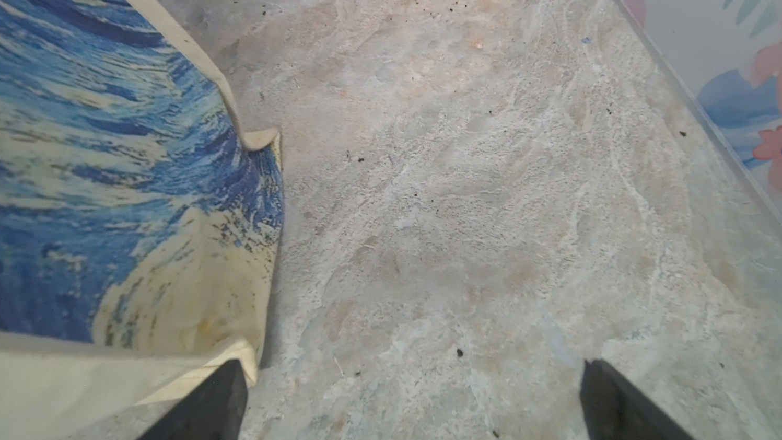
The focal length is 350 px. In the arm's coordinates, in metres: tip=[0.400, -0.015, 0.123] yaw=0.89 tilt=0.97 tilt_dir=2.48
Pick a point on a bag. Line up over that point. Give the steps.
Bag: pixel (50, 137)
Where the gripper would land: (427, 385)
Gap right in the image ~ -0.126 m
Gap up in the image ~ 0.067 m
Image right, in the arm's axes = (cos(yaw), sin(yaw)) = (cos(0.89), sin(0.89)) = (0.629, 0.777)
Image up, in the arm's axes = (-sin(yaw), cos(yaw)) = (-0.777, 0.629)
Move = gap right * image right + gap up * image up = -0.126 * (0.629, 0.777) + 0.067 * (-0.777, 0.629) = (-0.131, -0.056) m
New position = tip + move = (0.400, -0.015) + (-0.131, -0.056) = (0.269, -0.071) m
Length of the move = sqrt((-0.131)**2 + (-0.056)**2) = 0.142 m
Lined up to begin with (within 0.02 m)? 0.142 >= 0.02, so no
